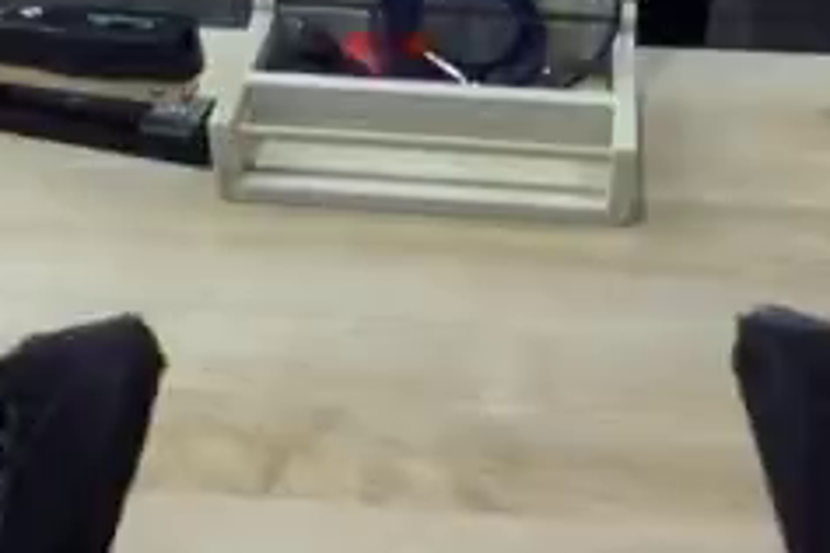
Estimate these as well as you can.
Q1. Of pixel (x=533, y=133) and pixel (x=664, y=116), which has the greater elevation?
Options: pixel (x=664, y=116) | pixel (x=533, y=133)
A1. pixel (x=533, y=133)

